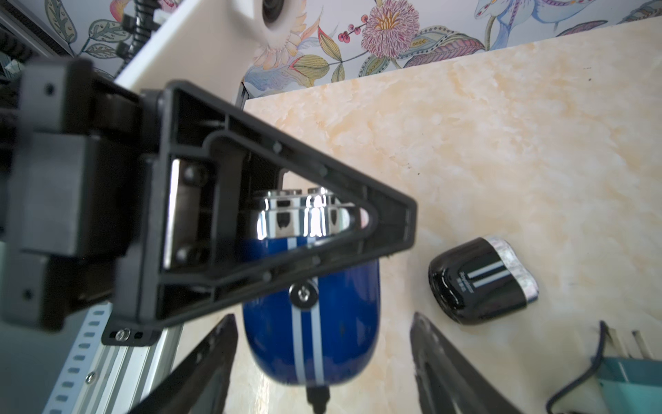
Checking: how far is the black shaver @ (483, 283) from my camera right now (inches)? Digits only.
6.9
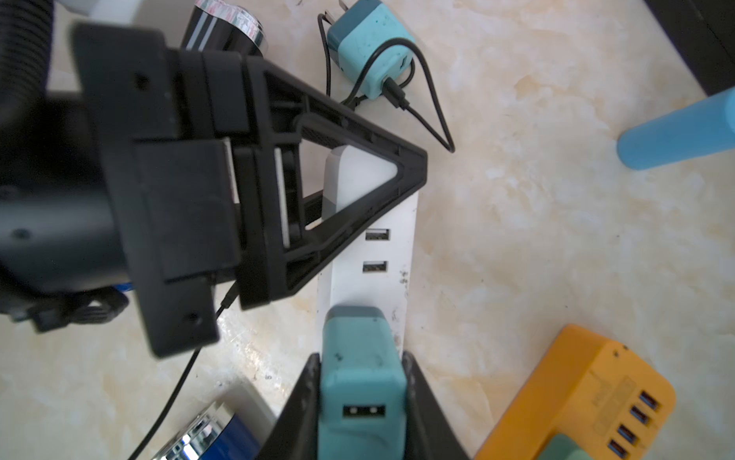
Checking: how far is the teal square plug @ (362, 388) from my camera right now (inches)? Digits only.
2.9
